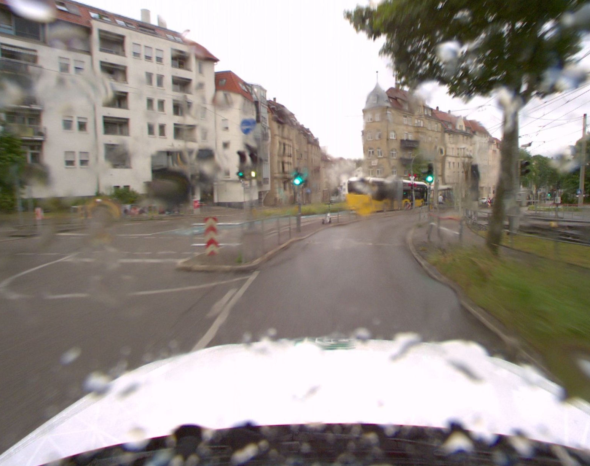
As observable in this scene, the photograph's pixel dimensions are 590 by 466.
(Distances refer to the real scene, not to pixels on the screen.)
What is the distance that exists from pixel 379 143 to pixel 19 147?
52.9 meters

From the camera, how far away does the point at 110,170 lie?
1535 inches

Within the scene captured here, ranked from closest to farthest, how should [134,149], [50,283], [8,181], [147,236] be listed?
[50,283] < [147,236] < [8,181] < [134,149]

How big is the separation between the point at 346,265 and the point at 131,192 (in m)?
35.9

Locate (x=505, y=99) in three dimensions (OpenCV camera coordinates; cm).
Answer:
(383, -239, 627)

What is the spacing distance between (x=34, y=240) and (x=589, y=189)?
68852mm

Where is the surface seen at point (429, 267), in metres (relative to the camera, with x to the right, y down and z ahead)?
(2.78, 0.70, 7.50)

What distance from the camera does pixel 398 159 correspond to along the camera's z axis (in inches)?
2674

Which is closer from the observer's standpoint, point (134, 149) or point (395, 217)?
point (395, 217)

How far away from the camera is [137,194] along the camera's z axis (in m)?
40.9

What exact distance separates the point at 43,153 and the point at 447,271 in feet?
131

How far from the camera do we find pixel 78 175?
3777cm

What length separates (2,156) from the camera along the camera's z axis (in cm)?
2479

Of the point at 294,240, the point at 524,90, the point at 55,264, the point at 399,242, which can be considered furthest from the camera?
the point at 294,240

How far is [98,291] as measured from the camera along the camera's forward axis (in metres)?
6.23

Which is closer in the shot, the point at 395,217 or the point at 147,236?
the point at 147,236

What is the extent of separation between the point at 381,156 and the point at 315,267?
61018mm

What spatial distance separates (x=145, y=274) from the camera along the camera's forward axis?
7468mm

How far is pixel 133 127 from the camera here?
4020 centimetres

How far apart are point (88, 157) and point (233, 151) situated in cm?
1649

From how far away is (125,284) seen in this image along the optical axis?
6601mm

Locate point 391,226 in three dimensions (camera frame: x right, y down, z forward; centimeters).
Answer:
(538, -39, 2018)
